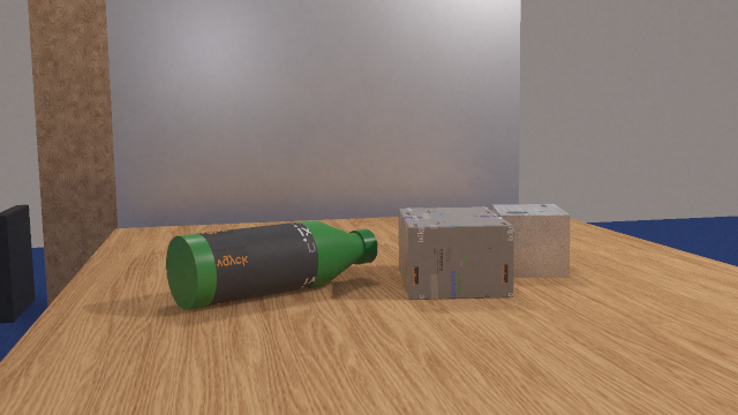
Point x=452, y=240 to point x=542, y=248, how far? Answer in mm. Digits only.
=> 115
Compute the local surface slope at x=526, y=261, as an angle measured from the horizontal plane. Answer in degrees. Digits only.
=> 90
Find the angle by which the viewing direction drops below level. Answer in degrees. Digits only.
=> 7
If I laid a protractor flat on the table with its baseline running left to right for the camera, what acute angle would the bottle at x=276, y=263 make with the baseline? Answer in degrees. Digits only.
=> 38
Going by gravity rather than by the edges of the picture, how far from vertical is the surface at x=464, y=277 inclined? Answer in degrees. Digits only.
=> 0
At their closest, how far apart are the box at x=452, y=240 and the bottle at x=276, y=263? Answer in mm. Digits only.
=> 21
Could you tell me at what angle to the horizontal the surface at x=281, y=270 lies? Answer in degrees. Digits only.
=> 82
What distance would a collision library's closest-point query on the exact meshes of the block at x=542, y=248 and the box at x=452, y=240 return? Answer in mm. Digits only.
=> 4
